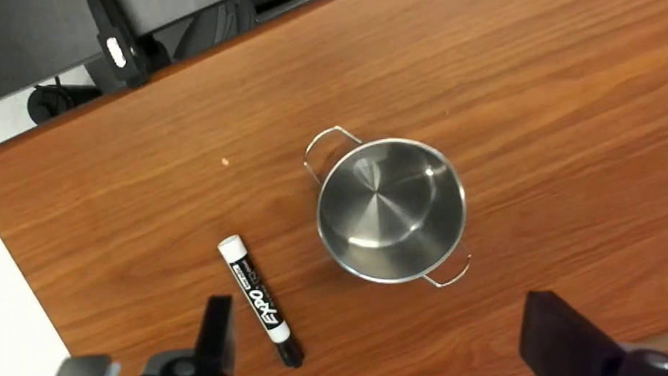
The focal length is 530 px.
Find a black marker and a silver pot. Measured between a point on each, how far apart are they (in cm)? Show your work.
Black marker: pixel (260, 302), depth ≈ 41.6 cm
Silver pot: pixel (392, 221), depth ≈ 41.2 cm
Offset in the image plane ≈ 12.0 cm
Depth offset = 41.6 - 41.2 = 0.4 cm
Total distance = √(offset in the image plane² + depth offset²) = √(12.0² + 0.4²) = 12.0 cm
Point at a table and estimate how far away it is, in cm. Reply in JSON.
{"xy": [550, 155], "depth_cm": 39.6}
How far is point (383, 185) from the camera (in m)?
0.404
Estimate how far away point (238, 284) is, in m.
0.430
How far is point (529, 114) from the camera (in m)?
0.387
